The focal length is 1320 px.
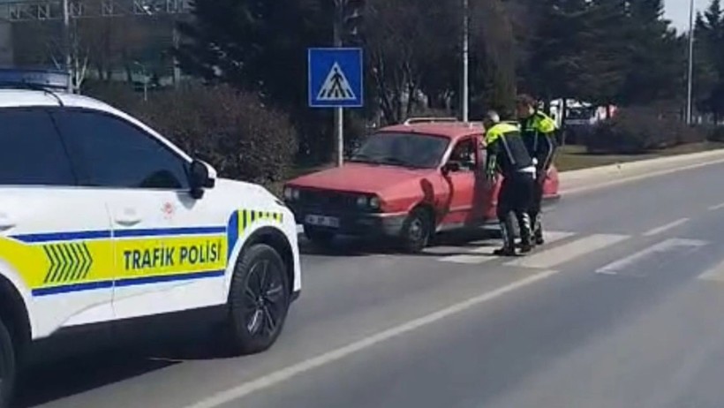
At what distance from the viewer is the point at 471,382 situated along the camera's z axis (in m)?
8.33

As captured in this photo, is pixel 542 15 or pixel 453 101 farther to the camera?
pixel 542 15

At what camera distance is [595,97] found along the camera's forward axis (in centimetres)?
7081

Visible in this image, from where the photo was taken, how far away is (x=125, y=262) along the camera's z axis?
7656 millimetres

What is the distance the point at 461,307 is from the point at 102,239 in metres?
4.53

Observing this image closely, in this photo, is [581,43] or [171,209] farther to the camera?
[581,43]

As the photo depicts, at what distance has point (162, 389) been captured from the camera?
26.2 feet

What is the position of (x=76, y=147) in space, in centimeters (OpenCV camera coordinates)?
(-163, -32, 754)

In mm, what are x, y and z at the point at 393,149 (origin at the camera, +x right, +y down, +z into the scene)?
(393, -682, 16609)

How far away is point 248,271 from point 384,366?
3.68ft

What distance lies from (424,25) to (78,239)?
3173 cm

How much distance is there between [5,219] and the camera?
676 centimetres

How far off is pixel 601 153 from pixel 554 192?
131 ft

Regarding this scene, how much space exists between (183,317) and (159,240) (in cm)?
57

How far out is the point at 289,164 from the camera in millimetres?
26641

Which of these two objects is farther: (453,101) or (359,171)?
(453,101)

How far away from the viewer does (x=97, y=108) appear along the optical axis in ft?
25.7

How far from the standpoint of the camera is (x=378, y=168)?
16219 millimetres

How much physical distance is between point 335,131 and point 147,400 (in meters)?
14.6

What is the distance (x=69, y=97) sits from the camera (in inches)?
305

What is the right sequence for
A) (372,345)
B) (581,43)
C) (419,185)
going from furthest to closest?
(581,43)
(419,185)
(372,345)

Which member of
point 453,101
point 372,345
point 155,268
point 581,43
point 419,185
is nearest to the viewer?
point 155,268

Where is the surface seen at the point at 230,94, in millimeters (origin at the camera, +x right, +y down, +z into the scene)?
(-2533, -2093, 25391)
